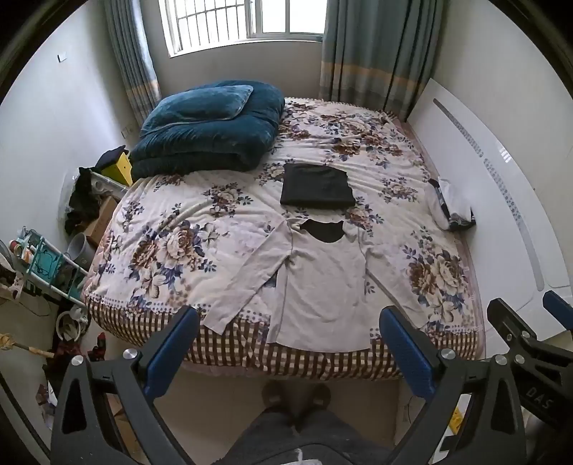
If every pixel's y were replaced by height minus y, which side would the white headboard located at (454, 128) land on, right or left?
right
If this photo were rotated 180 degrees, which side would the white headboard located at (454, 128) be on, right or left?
left
